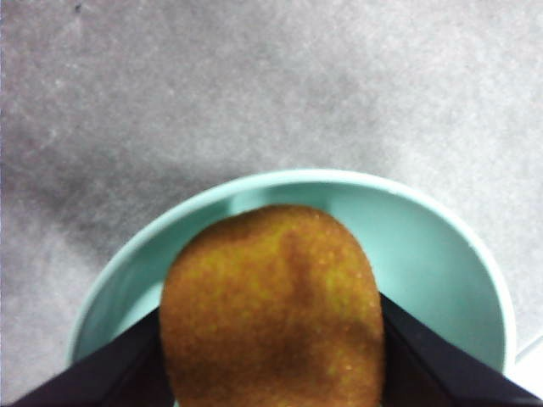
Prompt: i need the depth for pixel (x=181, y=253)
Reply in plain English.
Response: Pixel (x=181, y=253) lies at roughly 91 mm from the camera.

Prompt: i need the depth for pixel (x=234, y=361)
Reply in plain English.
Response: Pixel (x=234, y=361) lies at roughly 78 mm from the camera.

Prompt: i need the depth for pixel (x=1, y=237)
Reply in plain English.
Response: Pixel (x=1, y=237) lies at roughly 141 mm from the camera.

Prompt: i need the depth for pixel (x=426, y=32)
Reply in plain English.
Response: Pixel (x=426, y=32) lies at roughly 138 mm from the camera.

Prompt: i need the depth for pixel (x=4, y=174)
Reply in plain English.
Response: Pixel (x=4, y=174) lies at roughly 135 mm from the camera.

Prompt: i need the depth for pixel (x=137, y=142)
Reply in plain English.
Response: Pixel (x=137, y=142) lies at roughly 137 mm from the camera.

